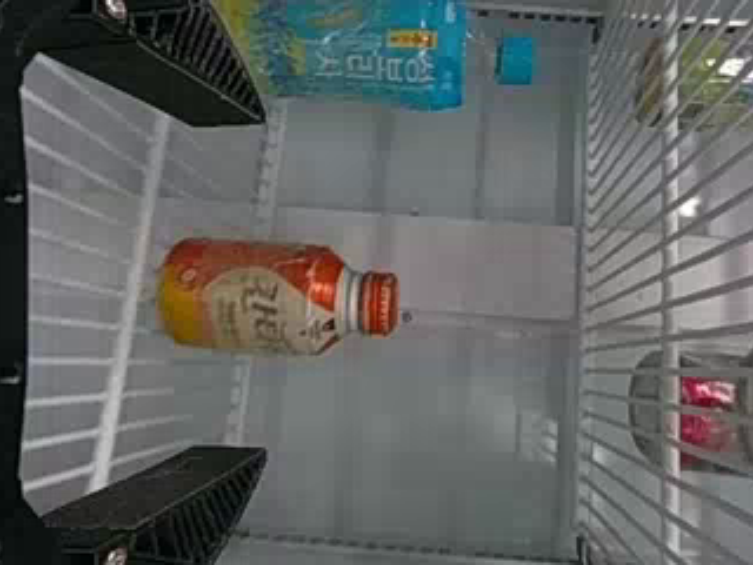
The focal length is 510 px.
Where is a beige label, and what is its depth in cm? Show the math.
Pixel: (264, 318)
Edges: (208, 311), (330, 311)
Size in the image = 330 − 208 = 122 px
Real size ≈ 6.7 cm
Depth = focal length × real size / size in the image = 510 × 6.7 / 122 = 28.0 cm
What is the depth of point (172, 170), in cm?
43.6
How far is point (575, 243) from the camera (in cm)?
44.6
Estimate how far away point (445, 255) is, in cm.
44.4
